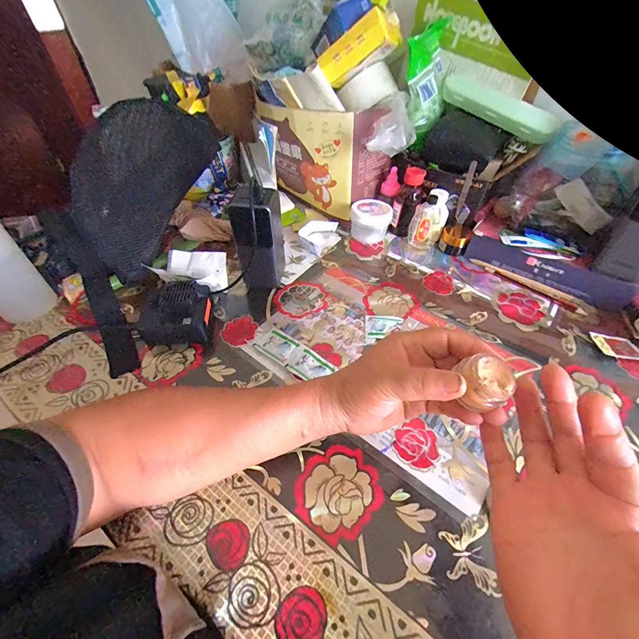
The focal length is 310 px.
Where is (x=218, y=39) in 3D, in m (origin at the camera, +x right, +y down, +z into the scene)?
(-0.180, -0.497, 0.558)

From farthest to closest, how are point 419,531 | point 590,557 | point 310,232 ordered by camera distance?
point 310,232
point 419,531
point 590,557

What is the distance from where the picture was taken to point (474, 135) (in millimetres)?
478

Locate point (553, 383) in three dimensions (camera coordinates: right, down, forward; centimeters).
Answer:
(15.1, 4.2, 20.4)

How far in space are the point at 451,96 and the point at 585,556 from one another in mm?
538

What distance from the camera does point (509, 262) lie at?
0.474 metres

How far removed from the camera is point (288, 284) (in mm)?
468

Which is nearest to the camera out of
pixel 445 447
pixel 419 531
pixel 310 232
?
pixel 419 531

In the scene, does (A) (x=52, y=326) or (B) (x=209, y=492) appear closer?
(B) (x=209, y=492)

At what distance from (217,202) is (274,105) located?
18.5 cm

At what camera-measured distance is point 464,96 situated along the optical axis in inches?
17.67

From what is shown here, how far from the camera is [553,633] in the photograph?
0.518 feet

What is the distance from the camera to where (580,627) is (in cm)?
15.2

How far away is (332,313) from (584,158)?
0.364 meters

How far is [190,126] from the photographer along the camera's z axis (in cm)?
53.9

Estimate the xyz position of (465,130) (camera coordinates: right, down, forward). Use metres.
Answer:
(0.220, -0.285, 0.476)

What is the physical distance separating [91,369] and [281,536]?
0.282 m

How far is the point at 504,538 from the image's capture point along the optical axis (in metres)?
0.188

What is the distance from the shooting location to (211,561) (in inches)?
9.85

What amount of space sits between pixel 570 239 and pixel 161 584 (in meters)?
0.582

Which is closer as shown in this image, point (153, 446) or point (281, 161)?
point (153, 446)

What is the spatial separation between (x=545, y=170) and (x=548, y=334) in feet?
0.702

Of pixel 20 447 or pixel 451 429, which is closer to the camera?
pixel 20 447
